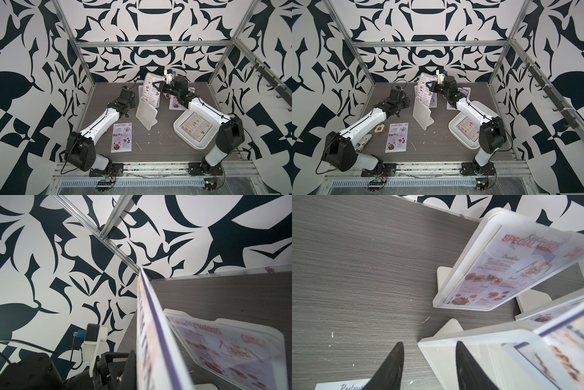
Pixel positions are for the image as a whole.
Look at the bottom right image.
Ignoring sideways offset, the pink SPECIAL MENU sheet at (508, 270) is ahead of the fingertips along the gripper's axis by 10.4 centimetres.
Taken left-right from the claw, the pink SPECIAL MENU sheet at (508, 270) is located 12.6 centimetres right.
